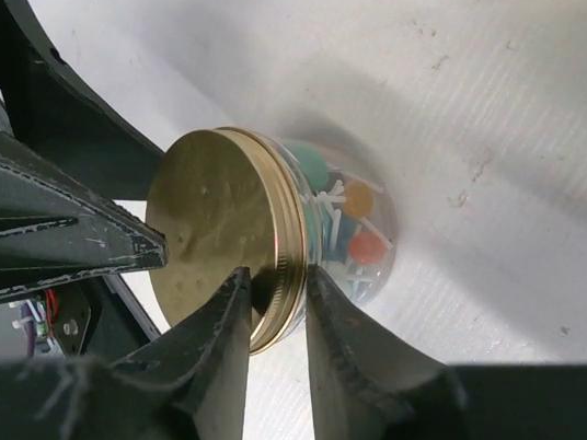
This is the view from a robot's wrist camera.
Which lies at the greater depth: the spot at (x=550, y=218) or the spot at (x=428, y=266)?
Answer: The spot at (x=428, y=266)
Which is closer to the camera if you compare the spot at (x=533, y=334) and the spot at (x=89, y=178)?
Answer: The spot at (x=533, y=334)
Between the spot at (x=550, y=218) and the spot at (x=372, y=211), what's the distance? A rough figure will do.
Answer: 6cm
The spot at (x=501, y=127) — depth? A rough figure will do.
Answer: 17cm
